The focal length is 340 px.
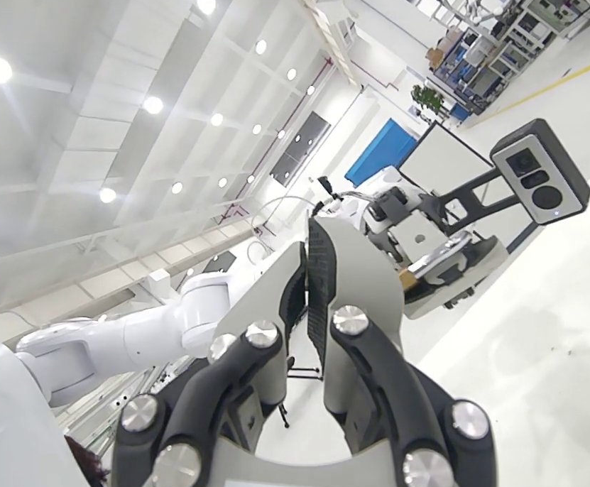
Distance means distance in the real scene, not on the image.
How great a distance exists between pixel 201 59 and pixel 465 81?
13.454ft

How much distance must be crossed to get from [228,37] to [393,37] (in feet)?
7.97

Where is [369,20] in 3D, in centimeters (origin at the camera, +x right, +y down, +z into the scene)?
(112.6, -331.9, 494.4)

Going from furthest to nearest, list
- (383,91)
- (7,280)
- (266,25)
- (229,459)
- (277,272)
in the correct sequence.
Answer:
(383,91) > (266,25) > (7,280) > (277,272) > (229,459)

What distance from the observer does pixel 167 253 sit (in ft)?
20.71

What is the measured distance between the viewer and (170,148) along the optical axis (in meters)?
4.74

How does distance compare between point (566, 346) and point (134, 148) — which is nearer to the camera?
point (566, 346)

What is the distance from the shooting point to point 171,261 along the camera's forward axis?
6190 mm

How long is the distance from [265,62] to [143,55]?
247.2 cm

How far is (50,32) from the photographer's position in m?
2.58

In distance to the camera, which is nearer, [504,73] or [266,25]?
[266,25]

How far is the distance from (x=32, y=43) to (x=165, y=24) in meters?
1.26

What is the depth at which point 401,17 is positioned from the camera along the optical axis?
15.685 feet

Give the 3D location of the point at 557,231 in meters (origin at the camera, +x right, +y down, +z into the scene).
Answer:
(0.369, -0.018, 0.469)

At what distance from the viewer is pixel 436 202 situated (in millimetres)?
285

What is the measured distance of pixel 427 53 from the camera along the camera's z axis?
486.8cm

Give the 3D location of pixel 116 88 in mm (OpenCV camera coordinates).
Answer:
(-1798, -1576, 3304)

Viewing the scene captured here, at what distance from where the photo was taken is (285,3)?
4744mm

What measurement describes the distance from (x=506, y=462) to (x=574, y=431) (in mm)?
68

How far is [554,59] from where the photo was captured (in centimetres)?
445.2

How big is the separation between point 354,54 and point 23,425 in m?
7.20

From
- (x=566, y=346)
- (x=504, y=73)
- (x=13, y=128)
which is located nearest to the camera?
(x=566, y=346)

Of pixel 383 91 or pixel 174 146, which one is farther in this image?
pixel 383 91
